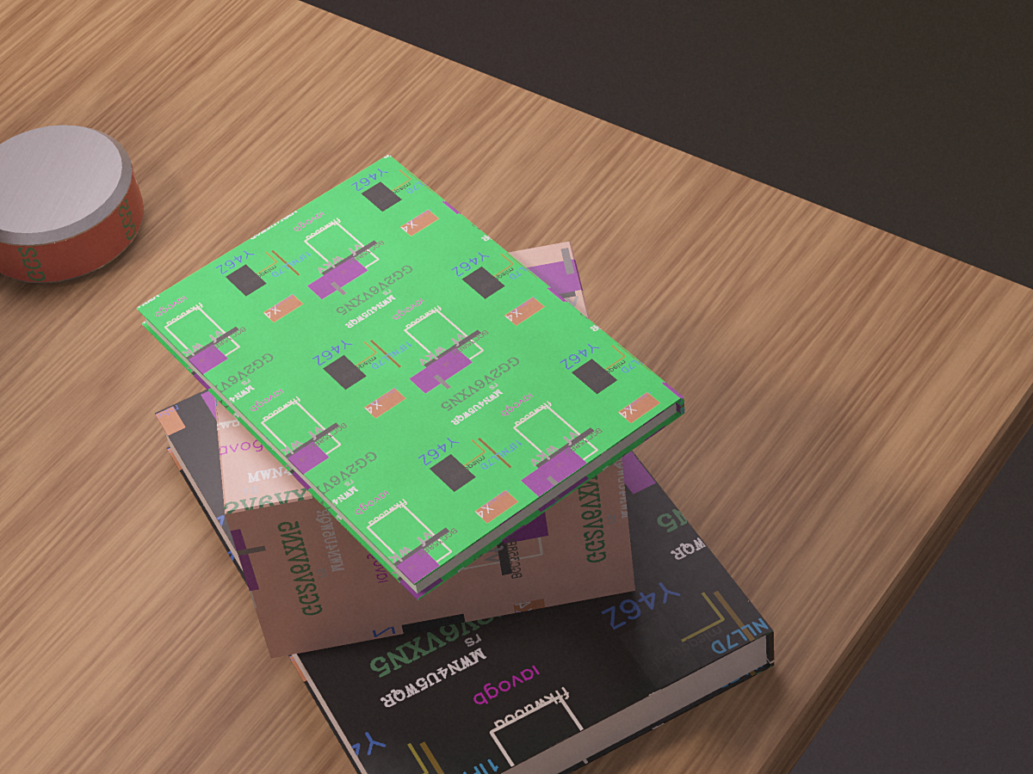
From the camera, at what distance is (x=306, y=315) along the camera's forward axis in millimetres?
895

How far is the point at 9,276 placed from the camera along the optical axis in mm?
1112

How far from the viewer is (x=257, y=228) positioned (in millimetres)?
1124

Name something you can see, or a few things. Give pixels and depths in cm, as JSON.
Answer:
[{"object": "can", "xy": [64, 203], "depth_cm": 109.9}]

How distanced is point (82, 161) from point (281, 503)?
33.7 centimetres

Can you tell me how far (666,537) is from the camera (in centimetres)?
94.0

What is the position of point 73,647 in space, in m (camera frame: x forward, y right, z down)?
(0.965, -0.190, 0.112)

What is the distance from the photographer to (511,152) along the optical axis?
1.142 metres

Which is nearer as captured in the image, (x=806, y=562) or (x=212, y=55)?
(x=806, y=562)

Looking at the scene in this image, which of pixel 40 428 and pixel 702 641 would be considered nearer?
pixel 702 641

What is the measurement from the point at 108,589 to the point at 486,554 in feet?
0.633

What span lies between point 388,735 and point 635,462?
0.167 metres

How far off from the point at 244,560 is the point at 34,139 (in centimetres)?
35.3

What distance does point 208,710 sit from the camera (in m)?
0.936

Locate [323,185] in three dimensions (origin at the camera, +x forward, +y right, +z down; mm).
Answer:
(1140, -98, -102)

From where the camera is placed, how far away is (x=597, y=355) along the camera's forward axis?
0.866 m

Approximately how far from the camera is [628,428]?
84.0 cm

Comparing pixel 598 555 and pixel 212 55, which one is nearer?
pixel 598 555
